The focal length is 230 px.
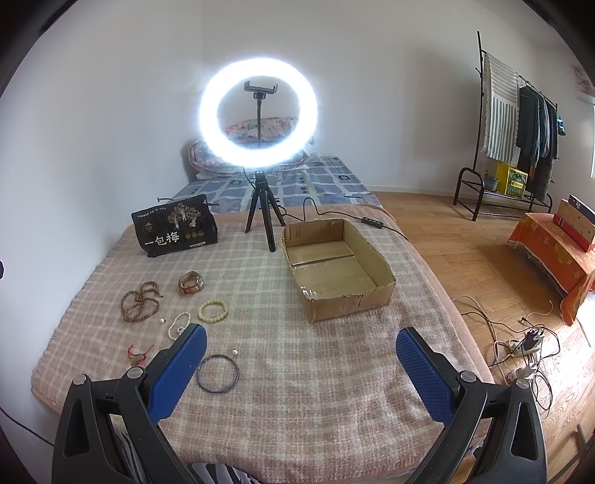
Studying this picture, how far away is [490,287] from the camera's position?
33.33 inches

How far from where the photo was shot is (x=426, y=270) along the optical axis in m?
0.508

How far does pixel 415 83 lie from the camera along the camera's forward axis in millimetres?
1276

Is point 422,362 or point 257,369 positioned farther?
point 257,369

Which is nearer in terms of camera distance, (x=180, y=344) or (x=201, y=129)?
(x=180, y=344)

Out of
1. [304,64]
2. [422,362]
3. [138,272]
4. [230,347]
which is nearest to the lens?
[422,362]

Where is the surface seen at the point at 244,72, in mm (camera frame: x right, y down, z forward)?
(-112, -383, 345)

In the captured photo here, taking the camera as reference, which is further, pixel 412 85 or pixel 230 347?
pixel 412 85

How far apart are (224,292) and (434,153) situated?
2082mm

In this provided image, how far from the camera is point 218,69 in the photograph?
3.851 feet

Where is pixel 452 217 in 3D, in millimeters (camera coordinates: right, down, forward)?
(1197, -324, 1477)

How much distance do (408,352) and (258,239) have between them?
566 mm

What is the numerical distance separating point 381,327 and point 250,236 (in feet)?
1.428

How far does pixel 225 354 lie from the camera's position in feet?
1.106

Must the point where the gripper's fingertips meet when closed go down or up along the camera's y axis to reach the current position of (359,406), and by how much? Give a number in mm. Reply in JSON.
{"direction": "down", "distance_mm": 165}

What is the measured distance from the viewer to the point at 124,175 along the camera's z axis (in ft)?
2.162

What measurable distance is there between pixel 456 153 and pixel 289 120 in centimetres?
161.9

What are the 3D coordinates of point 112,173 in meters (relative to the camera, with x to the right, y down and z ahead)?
(-0.686, -0.313, 0.584)

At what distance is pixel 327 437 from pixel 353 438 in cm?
3.4

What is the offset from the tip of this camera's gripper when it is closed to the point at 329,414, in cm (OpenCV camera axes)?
(3.9, 17.3, 12.5)

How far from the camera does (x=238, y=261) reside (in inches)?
21.49

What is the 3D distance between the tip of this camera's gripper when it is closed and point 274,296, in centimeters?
32.0

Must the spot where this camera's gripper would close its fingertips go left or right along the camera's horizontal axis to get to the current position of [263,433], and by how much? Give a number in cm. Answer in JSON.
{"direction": "left", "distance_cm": 4.8}

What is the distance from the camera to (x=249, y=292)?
0.455 meters

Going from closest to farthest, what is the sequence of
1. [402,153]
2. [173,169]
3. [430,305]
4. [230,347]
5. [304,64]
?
1. [230,347]
2. [430,305]
3. [173,169]
4. [304,64]
5. [402,153]

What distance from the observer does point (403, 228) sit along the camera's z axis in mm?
1344

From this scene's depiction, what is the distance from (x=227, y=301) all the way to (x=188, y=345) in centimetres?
36.1
